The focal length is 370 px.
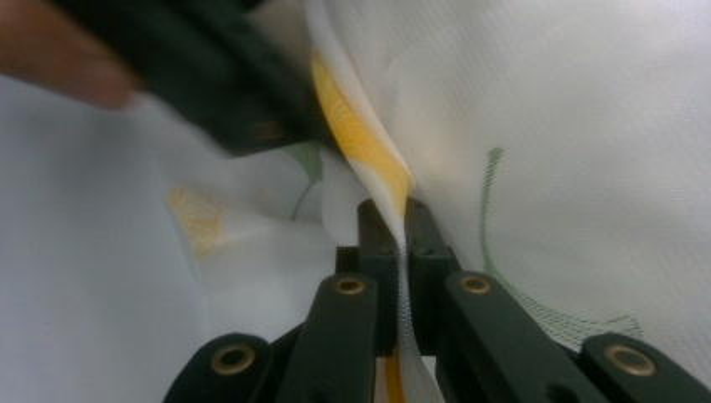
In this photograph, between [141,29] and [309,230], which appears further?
[309,230]

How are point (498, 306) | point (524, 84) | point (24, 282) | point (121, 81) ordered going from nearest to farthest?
point (498, 306) < point (121, 81) < point (524, 84) < point (24, 282)

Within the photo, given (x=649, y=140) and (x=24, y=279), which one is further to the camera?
(x=24, y=279)

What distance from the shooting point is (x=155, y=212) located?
17.0cm

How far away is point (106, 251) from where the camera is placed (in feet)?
0.533

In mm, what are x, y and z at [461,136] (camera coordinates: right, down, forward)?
(36, -22, 123)

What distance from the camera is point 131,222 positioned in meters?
0.167

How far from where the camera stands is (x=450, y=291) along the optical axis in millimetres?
69

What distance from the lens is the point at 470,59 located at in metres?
0.113

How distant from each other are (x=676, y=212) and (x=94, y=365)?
8.91 inches

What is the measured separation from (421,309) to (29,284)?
17.0 centimetres

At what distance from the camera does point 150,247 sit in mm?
165

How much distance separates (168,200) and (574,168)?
6.73 inches

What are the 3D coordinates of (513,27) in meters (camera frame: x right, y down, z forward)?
(0.049, -0.053, 0.111)

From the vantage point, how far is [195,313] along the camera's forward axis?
159 millimetres

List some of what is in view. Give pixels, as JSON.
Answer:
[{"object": "white leaf-print pillowcase", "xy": [587, 126]}]

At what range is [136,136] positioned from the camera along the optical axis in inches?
7.01

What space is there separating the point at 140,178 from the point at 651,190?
21.1 centimetres
